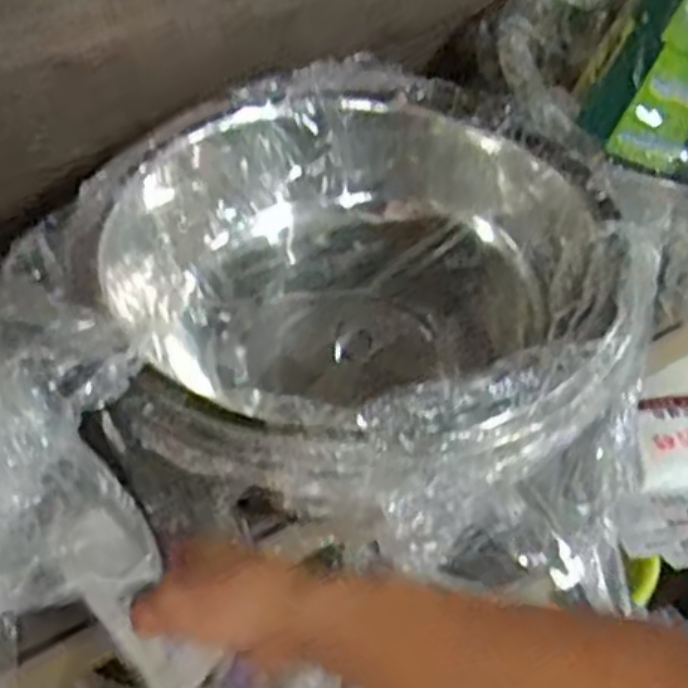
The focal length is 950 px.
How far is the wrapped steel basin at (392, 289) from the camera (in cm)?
61.6
